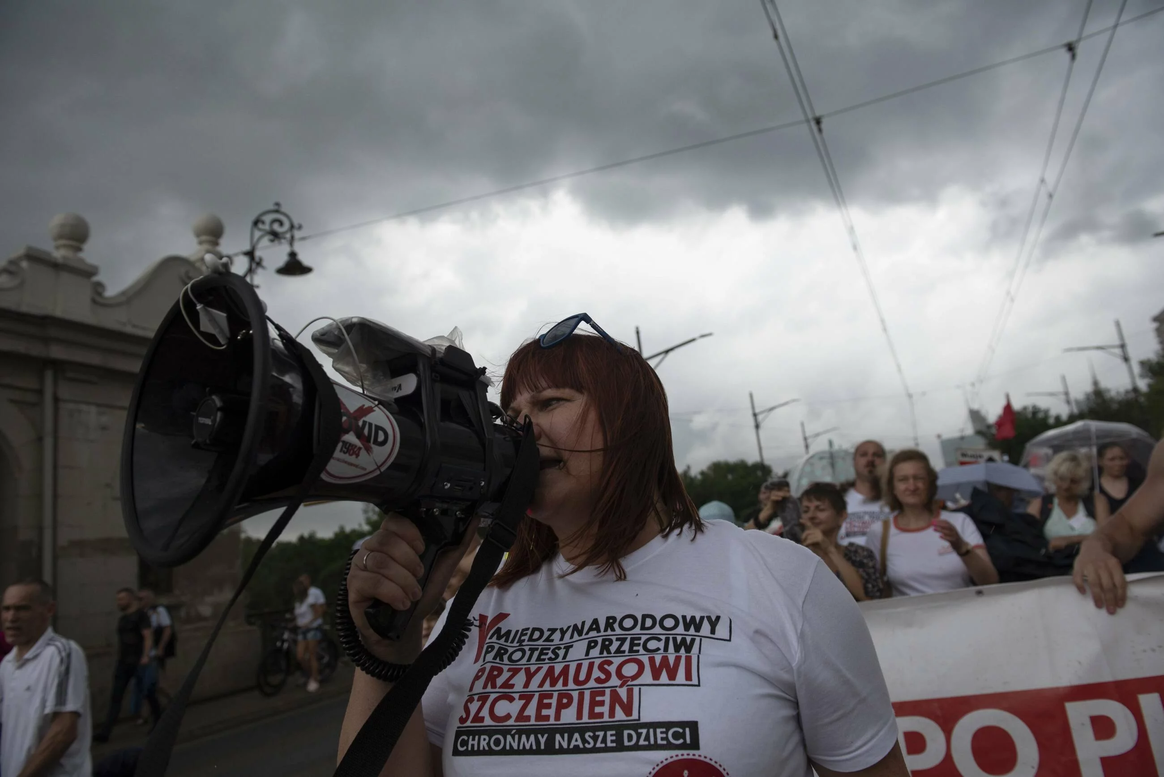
> What is the true 3D distance from the woman in white t-shirt at 926,535 to the person holding camera at 832,550?
58 cm
> quick check: the surface at 911,516 or the surface at 159,369 closer to cam?
the surface at 159,369
> What depth would a depth sensor at the camera report for the woman in white t-shirt at 926,535?
461 cm
